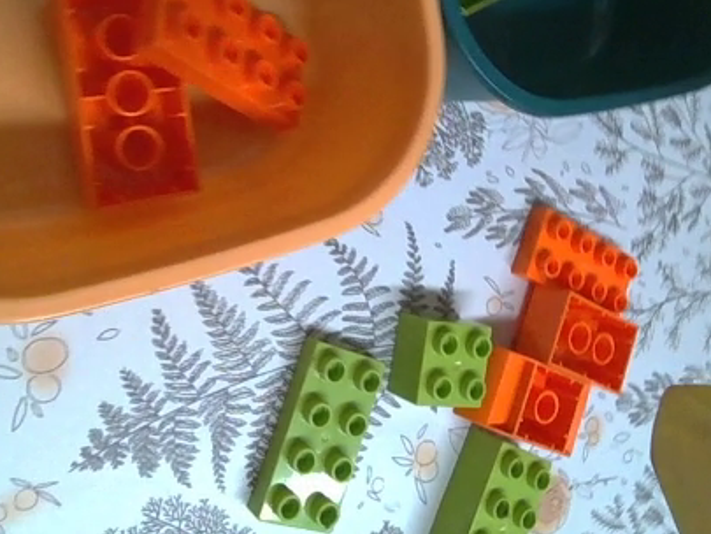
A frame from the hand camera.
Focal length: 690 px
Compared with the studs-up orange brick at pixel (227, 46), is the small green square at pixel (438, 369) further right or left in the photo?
right
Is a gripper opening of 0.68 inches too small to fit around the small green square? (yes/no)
yes
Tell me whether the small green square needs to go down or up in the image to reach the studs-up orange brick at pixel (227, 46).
up
